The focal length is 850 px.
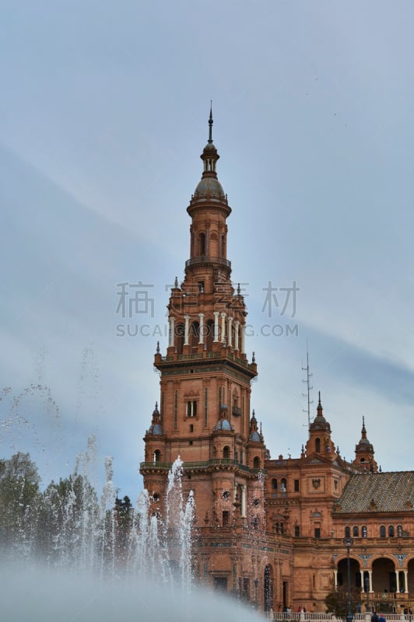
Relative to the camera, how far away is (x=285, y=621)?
77.8 metres

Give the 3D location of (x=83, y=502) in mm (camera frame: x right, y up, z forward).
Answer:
(-10647, -16558, 73750)

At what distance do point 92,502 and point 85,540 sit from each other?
3.52 meters

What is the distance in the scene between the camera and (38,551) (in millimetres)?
76000

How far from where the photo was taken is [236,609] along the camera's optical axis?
7112cm

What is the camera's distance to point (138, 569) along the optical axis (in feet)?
261

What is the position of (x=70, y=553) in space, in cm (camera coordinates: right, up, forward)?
(-1182, -2104, 7394)

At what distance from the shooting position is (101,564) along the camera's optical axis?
74.6m

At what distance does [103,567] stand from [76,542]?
419 cm

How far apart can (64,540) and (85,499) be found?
4093 millimetres

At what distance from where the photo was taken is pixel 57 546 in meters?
76.5

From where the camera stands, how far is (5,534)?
7881 cm

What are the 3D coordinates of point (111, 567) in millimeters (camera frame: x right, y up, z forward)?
(-8438, -22696, 75625)

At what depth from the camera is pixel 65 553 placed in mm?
74062

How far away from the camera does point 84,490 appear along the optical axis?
71.4m
